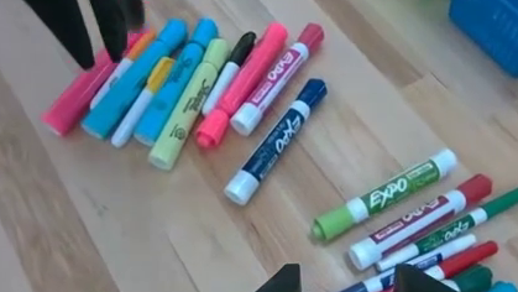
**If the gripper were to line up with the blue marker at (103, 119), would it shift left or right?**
left

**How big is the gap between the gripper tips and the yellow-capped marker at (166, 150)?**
around 21.9 centimeters

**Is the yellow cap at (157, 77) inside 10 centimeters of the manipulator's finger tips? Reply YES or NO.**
NO

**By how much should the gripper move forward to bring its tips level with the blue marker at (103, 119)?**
around 20.4 centimeters

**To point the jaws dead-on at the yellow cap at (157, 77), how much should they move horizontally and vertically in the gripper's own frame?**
left 13.1 centimeters and up 4.1 centimeters

